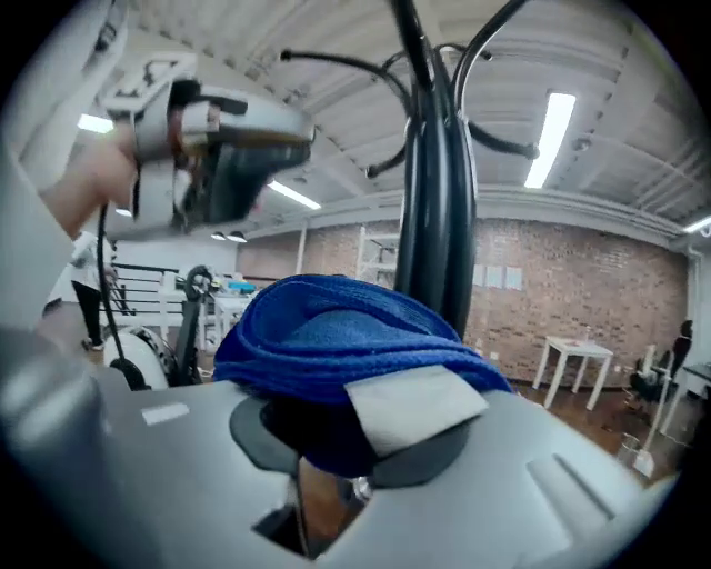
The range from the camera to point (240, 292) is 7.2 feet.
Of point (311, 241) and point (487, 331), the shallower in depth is point (487, 331).
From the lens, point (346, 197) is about 10.4 feet away.
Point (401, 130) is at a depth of 4.6 feet.
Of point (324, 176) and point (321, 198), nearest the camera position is point (324, 176).
